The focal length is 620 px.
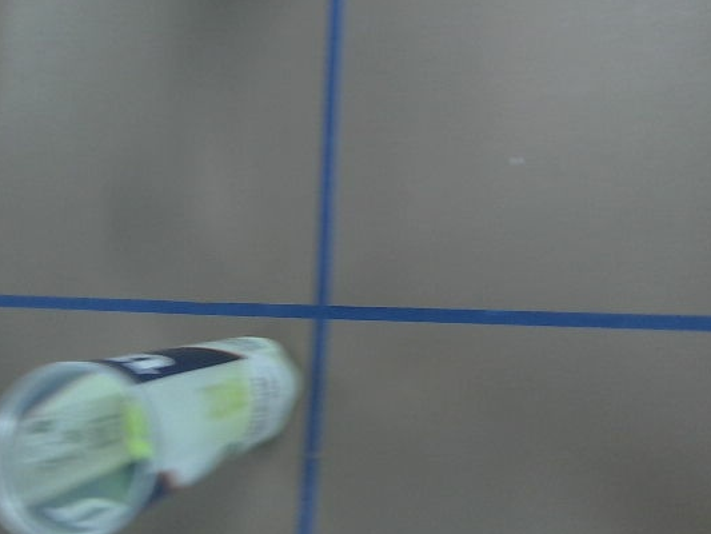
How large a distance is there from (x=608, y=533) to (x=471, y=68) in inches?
12.95

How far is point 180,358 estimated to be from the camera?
1.174ft

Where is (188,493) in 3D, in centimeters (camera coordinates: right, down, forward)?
(-12.4, 16.7, 46.1)

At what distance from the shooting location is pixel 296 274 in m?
0.456

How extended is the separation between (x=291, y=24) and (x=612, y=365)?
0.338m

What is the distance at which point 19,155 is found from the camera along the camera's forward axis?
0.505 metres

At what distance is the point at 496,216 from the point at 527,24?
0.457 ft

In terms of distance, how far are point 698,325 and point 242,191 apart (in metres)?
0.331

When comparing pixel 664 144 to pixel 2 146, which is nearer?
pixel 664 144

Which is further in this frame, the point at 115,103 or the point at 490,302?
the point at 115,103

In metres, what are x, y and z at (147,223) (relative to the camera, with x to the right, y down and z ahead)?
(-0.163, -0.034, 0.480)

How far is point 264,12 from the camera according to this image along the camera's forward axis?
47.1 cm

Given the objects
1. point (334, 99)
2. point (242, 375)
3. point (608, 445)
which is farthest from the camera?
point (334, 99)

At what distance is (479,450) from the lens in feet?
1.396

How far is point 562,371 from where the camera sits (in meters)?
0.418

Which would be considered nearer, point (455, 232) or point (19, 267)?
point (455, 232)

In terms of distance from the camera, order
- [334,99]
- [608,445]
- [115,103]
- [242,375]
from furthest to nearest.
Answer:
[115,103], [334,99], [608,445], [242,375]

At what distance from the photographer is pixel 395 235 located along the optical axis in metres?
0.444

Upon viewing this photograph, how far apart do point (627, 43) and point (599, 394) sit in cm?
24.0

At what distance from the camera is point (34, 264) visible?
1.631ft

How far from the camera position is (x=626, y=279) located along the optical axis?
413mm

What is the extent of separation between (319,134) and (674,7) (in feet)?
0.856

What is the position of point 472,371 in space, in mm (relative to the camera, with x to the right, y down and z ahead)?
(81, 72, 429)
